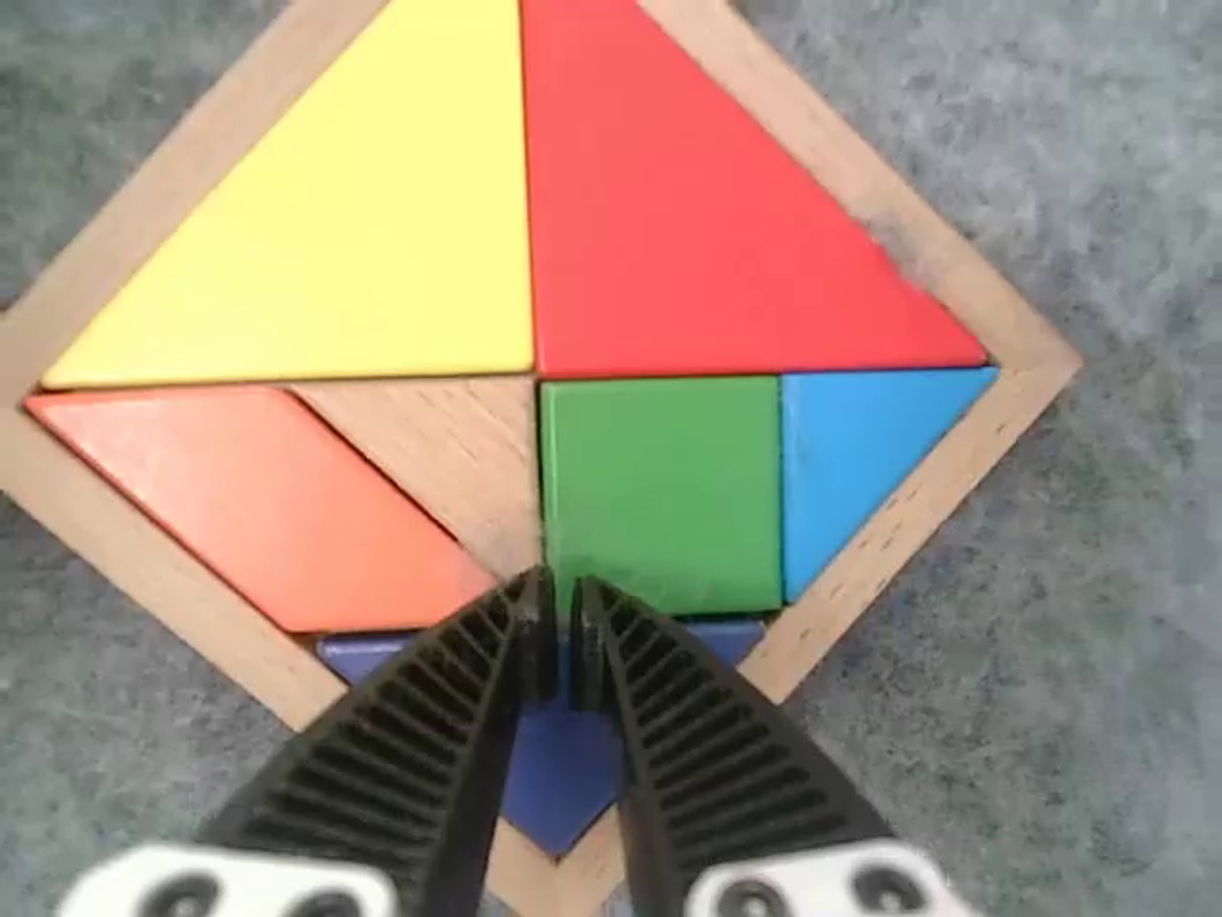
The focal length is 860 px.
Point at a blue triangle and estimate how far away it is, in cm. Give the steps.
Location: (860, 430)
Edge pixels: (781, 386), (894, 488)
Span in the image = √((894 - 781)² + (488 - 386)²) = 152 px
True span ≈ 2.6 cm
Depth = focal length × true span / span in the image = 860 × 2.6 / 152 = 14.7 cm
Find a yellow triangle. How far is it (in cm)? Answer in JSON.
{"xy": [358, 249], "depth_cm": 13.8}
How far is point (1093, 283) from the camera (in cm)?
14.6
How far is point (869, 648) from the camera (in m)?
0.147
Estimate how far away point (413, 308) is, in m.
0.138
